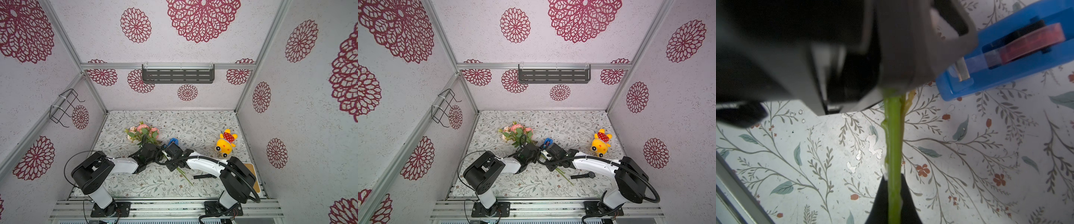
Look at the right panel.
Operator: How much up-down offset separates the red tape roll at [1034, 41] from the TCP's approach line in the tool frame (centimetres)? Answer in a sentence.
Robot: From the hand camera's perspective, the red tape roll at [1034, 41] is offset from the gripper centerline by 8.9 centimeters up.
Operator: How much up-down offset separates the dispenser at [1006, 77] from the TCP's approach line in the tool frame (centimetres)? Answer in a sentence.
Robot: From the hand camera's perspective, the dispenser at [1006, 77] is offset from the gripper centerline by 6.2 centimeters up.
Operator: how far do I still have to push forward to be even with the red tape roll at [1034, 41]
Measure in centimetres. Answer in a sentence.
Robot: Counting only the direction the gripper points, the red tape roll at [1034, 41] is ahead of the jaw tips by 4.8 centimeters.
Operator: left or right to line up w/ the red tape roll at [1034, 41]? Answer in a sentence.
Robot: To reach the red tape roll at [1034, 41], the hand has to go right.
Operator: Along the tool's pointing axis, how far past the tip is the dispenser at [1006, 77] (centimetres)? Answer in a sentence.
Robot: The forward distance from the fingertips along the approach axis to the dispenser at [1006, 77] is 5.2 centimeters.
